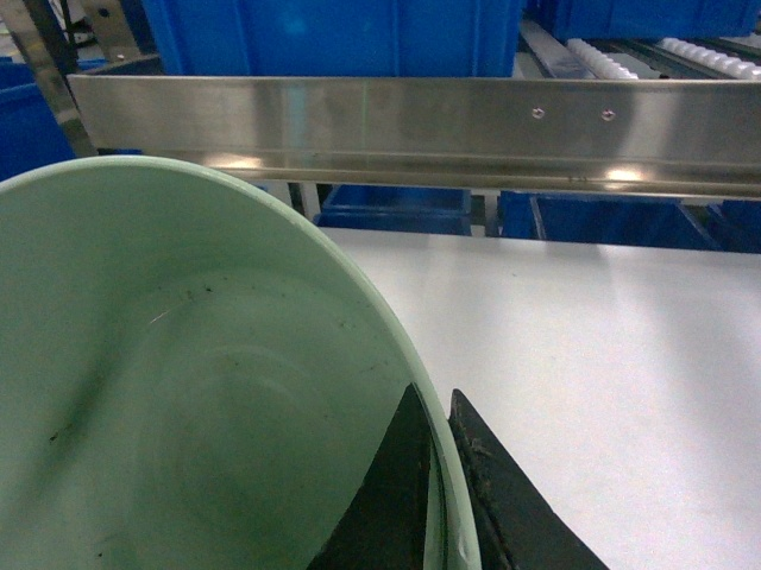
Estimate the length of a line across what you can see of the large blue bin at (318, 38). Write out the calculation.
True span: about 32.7 cm
Endpoints: (155, 38), (516, 38)
Span in pixels = 516 - 155 = 361 px
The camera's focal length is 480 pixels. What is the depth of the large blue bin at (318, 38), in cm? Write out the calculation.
Distance = focal length * true span / span in pixels = 480 * 32.7 / 361 = 43.5 cm
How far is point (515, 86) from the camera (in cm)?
39.7
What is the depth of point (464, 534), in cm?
7.4
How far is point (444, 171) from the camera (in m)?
0.460
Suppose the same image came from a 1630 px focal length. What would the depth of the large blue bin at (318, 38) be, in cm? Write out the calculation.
Distance = focal length * true span / span in pixels = 1630 * 32.7 / 361 = 147.6 cm
